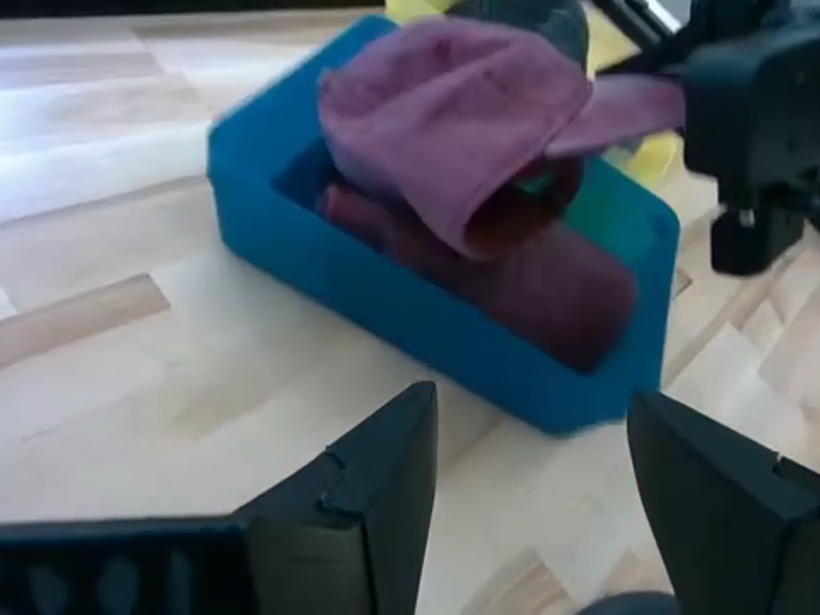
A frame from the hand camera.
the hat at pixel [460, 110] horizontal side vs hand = Left.
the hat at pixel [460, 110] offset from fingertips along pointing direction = 0.14m.
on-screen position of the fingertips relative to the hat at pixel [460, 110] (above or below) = Below.
